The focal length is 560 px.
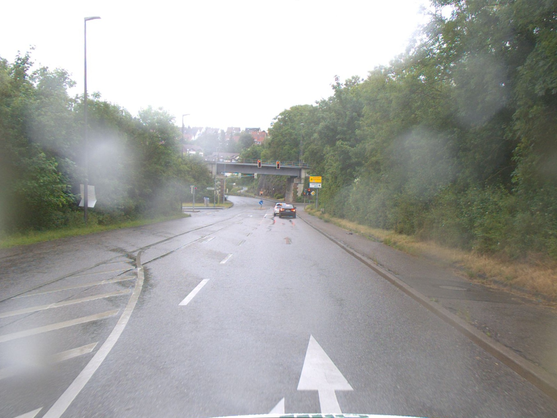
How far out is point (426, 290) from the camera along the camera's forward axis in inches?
374

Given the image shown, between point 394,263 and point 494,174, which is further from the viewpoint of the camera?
point 494,174

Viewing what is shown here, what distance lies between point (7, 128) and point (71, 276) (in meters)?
12.0

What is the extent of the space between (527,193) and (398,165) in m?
18.9

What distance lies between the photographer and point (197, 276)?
456 inches

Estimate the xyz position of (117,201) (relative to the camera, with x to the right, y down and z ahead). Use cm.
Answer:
(-952, -42, 3344)

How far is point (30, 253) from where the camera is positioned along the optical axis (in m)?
16.1

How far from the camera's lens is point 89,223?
93.7 ft

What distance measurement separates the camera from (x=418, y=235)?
21178mm

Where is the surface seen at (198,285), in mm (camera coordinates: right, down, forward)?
(-1440, 1322, 10210)

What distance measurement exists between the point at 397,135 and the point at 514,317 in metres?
25.2

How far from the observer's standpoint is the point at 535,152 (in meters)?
12.1

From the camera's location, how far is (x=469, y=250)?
1604 centimetres

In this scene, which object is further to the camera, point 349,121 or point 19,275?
point 349,121

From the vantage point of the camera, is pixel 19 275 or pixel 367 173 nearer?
pixel 19 275

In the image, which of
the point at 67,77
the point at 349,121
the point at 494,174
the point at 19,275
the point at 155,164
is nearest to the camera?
the point at 19,275

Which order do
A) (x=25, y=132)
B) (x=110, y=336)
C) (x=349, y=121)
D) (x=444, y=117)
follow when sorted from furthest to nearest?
1. (x=349, y=121)
2. (x=25, y=132)
3. (x=444, y=117)
4. (x=110, y=336)

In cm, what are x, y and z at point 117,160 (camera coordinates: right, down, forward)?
(-1072, -310, 3775)

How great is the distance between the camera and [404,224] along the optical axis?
82.6ft

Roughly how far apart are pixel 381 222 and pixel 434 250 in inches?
539

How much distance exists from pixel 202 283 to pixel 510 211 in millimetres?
8218

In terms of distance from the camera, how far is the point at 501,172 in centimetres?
1721

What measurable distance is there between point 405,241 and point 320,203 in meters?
55.4
